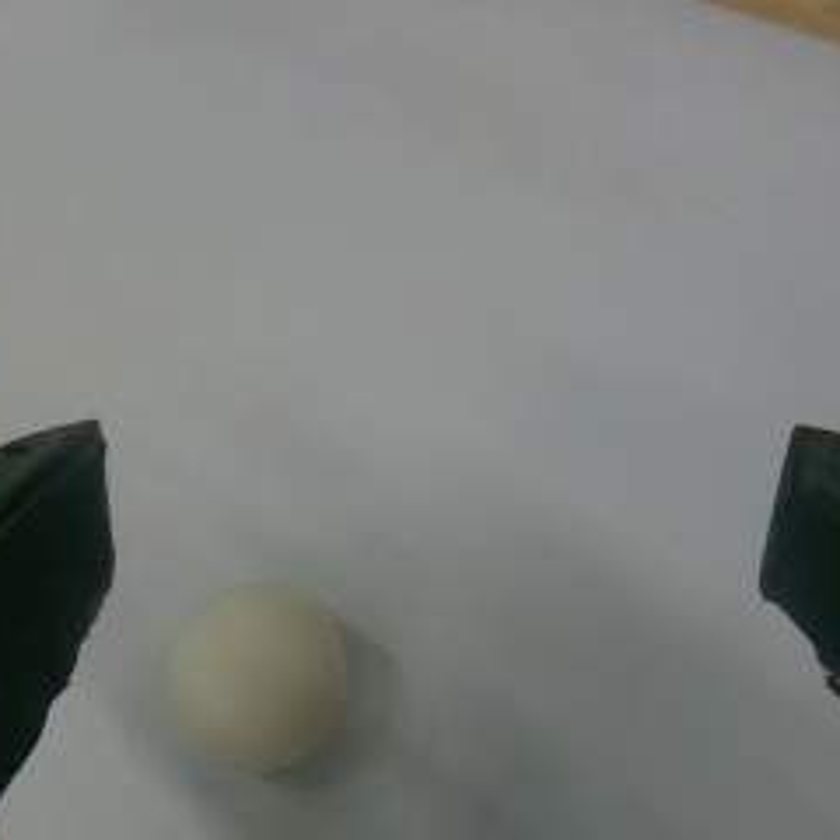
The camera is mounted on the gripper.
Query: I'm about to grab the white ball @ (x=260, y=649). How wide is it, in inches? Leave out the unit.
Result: 1.5
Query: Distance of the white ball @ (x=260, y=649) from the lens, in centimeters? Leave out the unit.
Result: 16.2
